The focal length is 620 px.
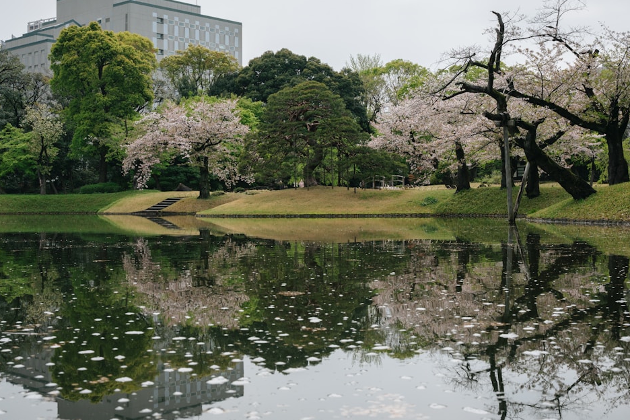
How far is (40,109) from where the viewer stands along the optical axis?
180ft

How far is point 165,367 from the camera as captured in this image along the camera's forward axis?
579 cm

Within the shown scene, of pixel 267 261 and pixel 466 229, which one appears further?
pixel 466 229

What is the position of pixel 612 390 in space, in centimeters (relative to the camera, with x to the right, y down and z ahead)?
(245, 149, 520)

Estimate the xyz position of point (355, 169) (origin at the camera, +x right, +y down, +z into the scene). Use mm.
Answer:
(2656, -2672, 41336)

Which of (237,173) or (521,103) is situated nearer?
(521,103)

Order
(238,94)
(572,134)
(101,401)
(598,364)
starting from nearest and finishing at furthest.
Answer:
1. (101,401)
2. (598,364)
3. (572,134)
4. (238,94)

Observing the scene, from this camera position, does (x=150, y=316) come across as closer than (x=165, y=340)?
No

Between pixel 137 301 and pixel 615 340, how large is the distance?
21.0 feet

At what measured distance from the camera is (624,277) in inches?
440

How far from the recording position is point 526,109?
96.9 feet

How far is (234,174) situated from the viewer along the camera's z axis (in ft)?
170

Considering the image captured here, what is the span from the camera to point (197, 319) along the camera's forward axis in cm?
795

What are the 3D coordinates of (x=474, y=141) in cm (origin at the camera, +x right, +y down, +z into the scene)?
(924, -401, 3629)

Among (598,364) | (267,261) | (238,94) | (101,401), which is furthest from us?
(238,94)

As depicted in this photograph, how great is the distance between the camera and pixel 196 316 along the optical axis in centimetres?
815

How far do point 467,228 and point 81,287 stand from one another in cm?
1948

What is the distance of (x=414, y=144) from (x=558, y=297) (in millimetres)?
35457

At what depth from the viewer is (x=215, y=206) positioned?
152 feet

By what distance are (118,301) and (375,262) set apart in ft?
21.1

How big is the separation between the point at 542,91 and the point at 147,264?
20.0 meters

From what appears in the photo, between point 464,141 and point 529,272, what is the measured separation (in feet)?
86.6

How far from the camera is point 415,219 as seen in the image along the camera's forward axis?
3699 centimetres
